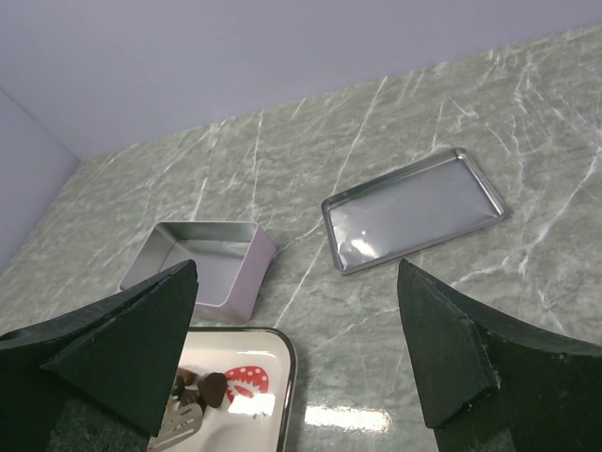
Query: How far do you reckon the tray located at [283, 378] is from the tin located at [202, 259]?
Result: Just about 9.1in.
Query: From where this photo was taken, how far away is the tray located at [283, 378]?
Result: Roughly 14.5in from the viewpoint.
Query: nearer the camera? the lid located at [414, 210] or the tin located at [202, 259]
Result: That's the lid.
